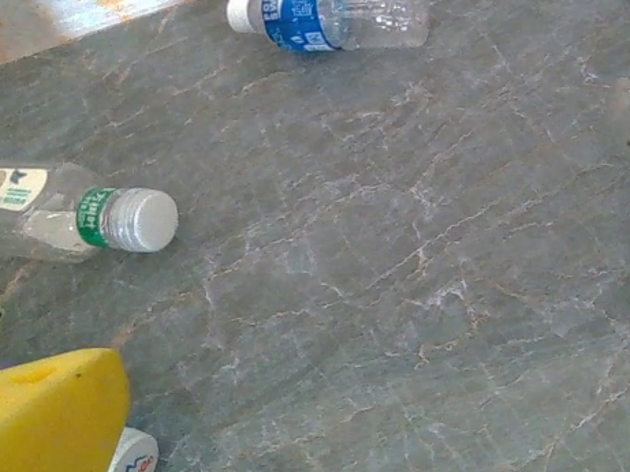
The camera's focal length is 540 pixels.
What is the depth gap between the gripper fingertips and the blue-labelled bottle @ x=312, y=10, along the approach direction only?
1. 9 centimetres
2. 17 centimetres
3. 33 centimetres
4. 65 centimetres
3
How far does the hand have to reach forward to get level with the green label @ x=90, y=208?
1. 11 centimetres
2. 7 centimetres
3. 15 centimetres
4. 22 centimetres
4
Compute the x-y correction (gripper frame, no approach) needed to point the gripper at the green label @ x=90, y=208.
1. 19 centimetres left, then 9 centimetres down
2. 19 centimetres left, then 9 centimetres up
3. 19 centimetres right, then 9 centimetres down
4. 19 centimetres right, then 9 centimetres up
1
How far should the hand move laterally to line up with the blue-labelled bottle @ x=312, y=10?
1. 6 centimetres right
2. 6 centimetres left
2
